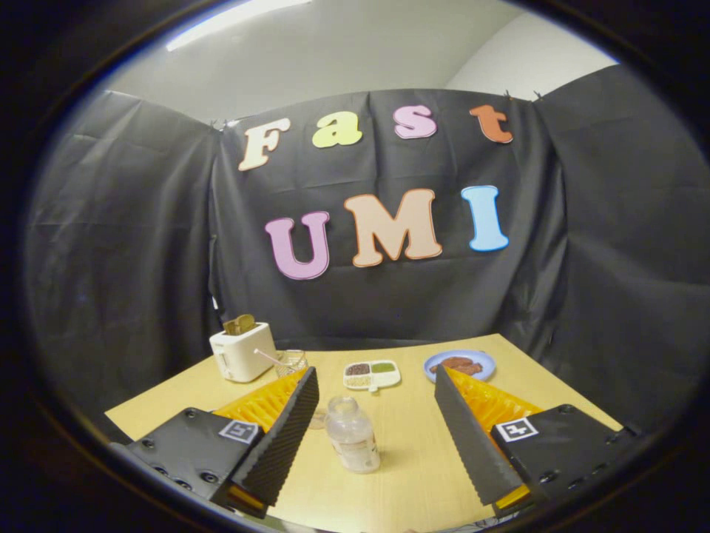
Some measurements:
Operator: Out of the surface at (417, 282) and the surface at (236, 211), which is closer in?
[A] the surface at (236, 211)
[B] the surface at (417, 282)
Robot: [B]
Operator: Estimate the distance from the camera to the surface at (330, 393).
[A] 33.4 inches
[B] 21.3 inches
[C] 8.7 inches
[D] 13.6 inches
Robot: [B]
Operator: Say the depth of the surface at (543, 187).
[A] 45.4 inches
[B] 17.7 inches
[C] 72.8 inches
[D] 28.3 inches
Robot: [D]
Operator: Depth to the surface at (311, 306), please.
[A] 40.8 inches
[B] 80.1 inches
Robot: [A]
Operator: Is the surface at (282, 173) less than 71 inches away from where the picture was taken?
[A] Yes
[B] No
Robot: [A]
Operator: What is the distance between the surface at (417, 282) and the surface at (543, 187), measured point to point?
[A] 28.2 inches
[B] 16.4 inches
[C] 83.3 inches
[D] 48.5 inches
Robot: [A]
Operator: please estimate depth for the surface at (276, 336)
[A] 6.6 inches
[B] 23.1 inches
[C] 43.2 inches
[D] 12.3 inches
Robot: [C]
